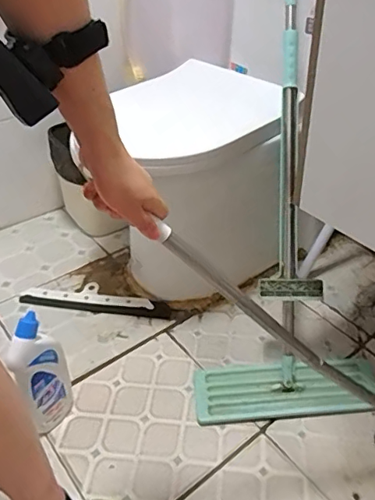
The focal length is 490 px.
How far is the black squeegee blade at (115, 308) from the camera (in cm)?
109.4
